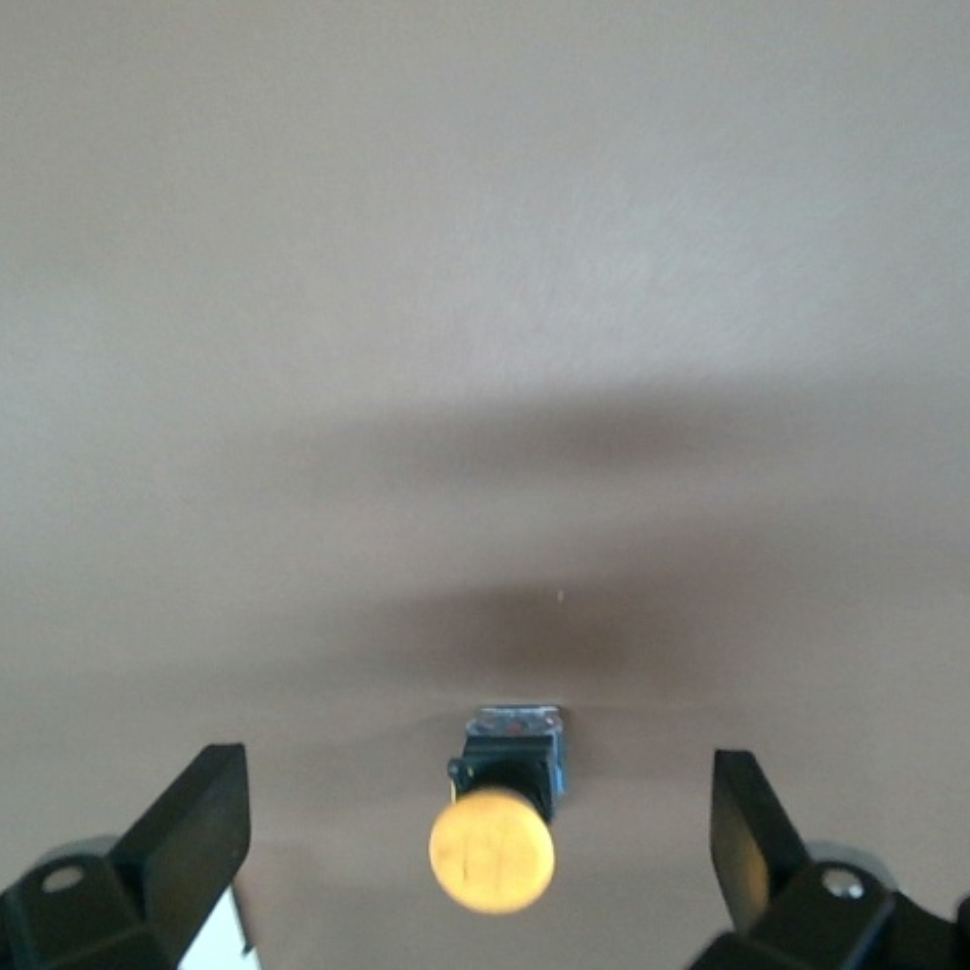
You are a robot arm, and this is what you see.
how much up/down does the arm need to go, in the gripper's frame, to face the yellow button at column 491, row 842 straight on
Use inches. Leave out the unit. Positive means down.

+2.3

